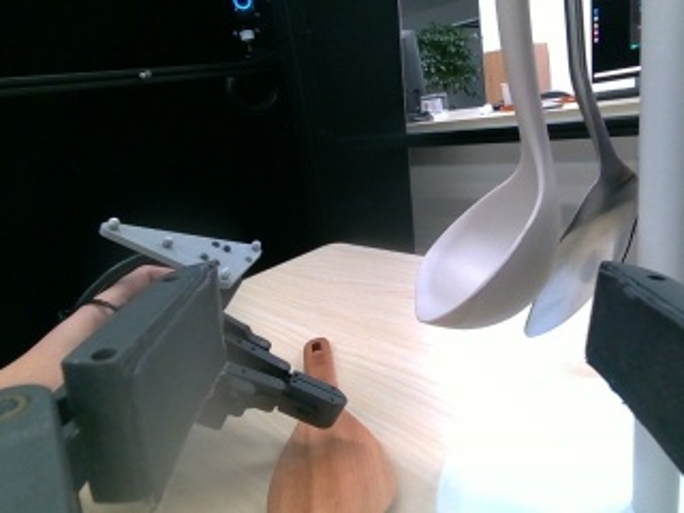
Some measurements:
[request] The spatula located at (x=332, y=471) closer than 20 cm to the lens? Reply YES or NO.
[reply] NO
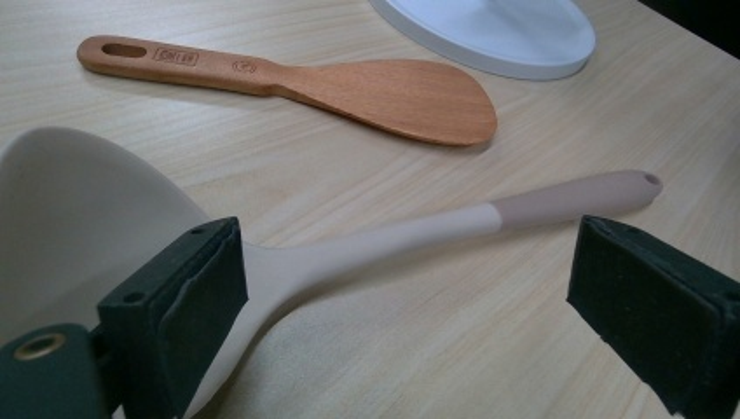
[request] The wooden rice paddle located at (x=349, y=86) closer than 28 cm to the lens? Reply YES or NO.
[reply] YES
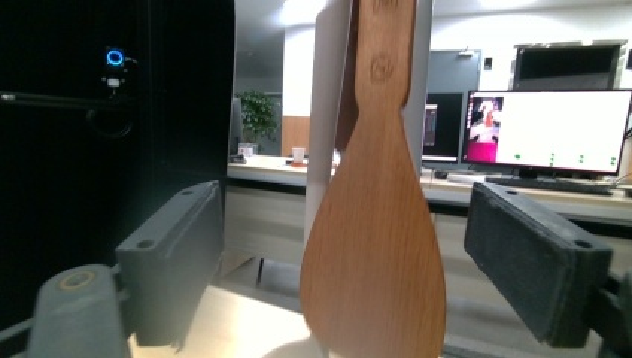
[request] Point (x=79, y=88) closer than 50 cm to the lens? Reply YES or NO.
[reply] NO
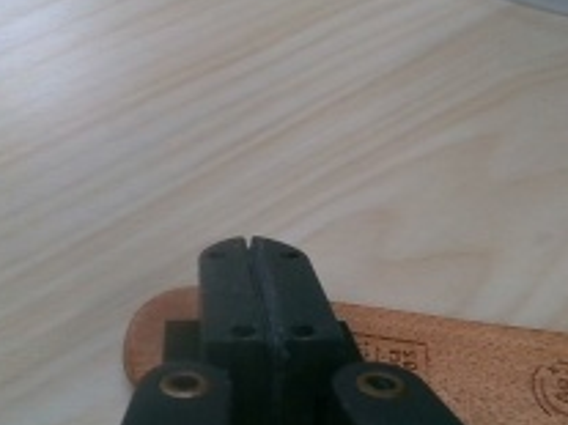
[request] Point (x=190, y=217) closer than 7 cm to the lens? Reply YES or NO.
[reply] NO
